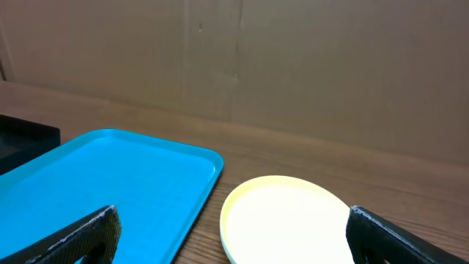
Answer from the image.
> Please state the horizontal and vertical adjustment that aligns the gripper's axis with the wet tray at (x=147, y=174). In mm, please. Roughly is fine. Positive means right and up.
[-149, -168]
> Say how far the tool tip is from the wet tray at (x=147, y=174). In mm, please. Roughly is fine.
351
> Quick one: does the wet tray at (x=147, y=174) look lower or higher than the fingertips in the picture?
higher
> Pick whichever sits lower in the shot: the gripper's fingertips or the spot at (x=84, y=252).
the spot at (x=84, y=252)
